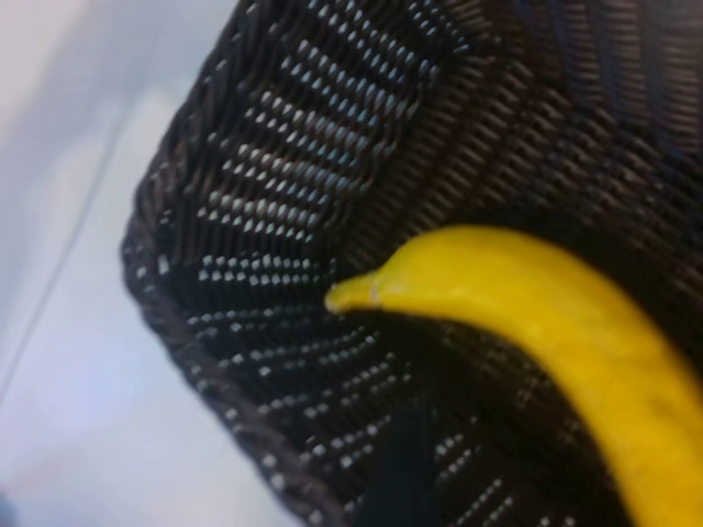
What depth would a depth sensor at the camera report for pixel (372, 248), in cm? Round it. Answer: 25 cm
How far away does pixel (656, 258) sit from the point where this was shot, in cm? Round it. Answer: 19 cm
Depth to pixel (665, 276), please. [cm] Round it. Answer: 19 cm
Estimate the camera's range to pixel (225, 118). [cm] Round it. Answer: 21 cm
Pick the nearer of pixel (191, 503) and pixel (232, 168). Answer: Pixel (232, 168)
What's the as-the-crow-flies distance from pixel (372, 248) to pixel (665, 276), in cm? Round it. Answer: 11 cm
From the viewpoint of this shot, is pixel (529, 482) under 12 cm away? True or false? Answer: False
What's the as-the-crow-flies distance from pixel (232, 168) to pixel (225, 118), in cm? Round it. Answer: 2 cm
